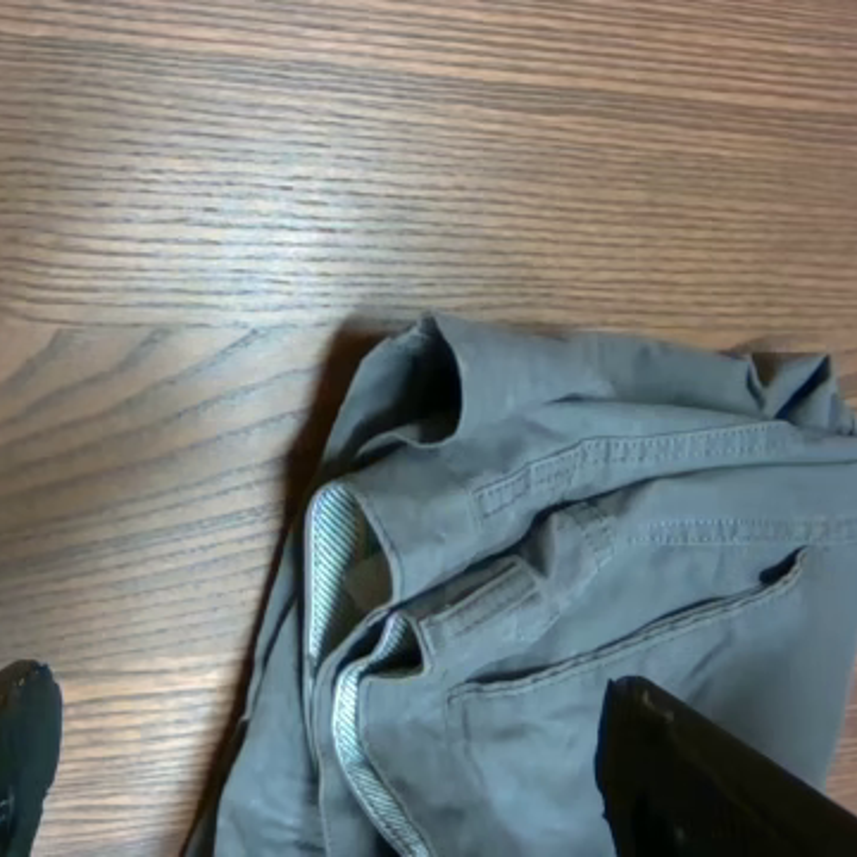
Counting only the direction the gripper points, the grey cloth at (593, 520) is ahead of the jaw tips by 18.1 cm.
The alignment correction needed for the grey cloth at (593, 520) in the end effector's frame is 10.0 cm right and 8.9 cm down.
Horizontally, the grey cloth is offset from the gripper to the right.
